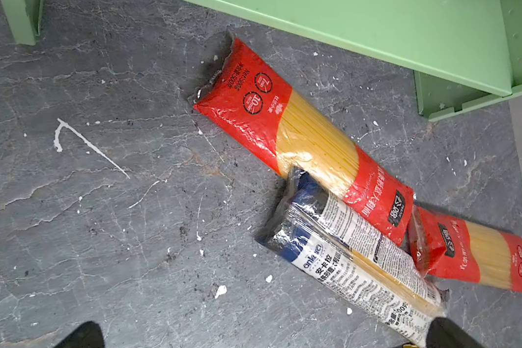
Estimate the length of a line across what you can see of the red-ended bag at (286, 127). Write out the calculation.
Actual size ≈ 27.9 cm
Endpoints: (218, 74), (408, 223)
Apparent size = √((408 − 218)² + (223 − 74)²) = 241 px
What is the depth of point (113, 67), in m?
0.29
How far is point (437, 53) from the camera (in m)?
0.33
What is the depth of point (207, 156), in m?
0.32
